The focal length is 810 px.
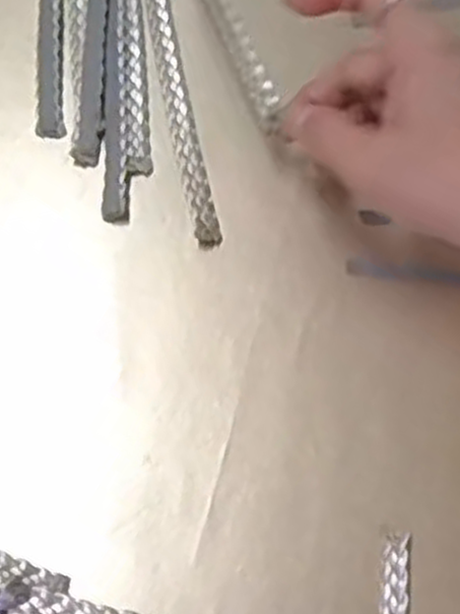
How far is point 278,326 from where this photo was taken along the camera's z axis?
379 mm

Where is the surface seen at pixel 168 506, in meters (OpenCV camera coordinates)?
(-0.027, 0.088, 0.343)

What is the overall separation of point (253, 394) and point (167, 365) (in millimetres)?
42

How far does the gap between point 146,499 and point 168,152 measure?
0.565ft

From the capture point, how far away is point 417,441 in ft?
1.181

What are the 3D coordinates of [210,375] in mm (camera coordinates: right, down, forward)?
(-9, 32, 369)

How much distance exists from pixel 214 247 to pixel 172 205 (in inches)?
1.17

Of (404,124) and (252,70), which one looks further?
(252,70)

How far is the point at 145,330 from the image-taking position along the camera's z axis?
14.84 inches

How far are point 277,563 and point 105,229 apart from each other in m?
0.178

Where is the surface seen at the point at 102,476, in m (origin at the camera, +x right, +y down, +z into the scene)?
(-0.057, 0.075, 0.348)

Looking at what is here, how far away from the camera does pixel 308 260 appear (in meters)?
0.393

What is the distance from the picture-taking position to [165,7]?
0.448 meters

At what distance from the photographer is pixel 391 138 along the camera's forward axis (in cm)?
34.2

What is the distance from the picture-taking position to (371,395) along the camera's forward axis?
0.368m

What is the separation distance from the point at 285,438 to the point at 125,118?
18.0cm

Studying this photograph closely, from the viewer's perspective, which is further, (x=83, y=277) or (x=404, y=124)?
(x=83, y=277)

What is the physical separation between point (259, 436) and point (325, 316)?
0.065 metres

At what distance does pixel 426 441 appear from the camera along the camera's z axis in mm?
361

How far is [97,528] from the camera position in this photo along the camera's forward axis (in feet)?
1.108
